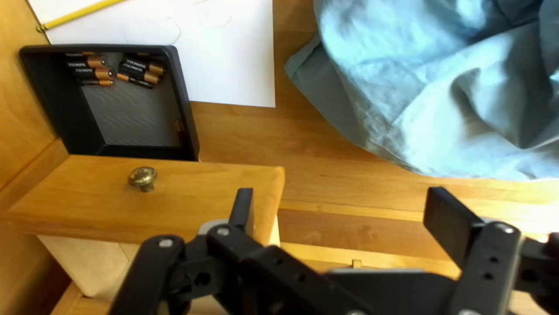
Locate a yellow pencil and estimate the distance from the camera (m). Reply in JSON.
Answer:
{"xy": [83, 14], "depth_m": 0.360}

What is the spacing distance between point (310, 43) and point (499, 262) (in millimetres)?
285

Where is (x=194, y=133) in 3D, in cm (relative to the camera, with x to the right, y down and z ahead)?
(-10.8, -3.3, 39.9)

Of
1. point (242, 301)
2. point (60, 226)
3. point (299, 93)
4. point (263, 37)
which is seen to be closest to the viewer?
point (242, 301)

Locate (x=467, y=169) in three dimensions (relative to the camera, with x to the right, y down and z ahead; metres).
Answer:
(0.187, 0.010, 0.322)

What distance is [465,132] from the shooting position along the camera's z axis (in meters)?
0.297

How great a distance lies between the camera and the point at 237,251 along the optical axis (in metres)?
0.102

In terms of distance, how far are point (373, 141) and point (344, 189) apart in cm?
19.1

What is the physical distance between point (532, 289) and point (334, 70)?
0.236 m

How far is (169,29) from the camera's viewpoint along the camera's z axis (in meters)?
0.357

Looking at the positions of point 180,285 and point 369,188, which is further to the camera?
point 369,188

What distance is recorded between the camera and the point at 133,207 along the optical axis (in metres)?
0.247

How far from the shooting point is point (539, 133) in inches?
10.03

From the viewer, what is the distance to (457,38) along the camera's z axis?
0.829 ft

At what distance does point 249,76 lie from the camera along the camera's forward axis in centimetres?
38.1

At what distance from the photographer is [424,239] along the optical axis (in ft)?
1.627

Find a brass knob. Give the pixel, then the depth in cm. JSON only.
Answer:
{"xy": [143, 177], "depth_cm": 24.9}

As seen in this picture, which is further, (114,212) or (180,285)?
(114,212)
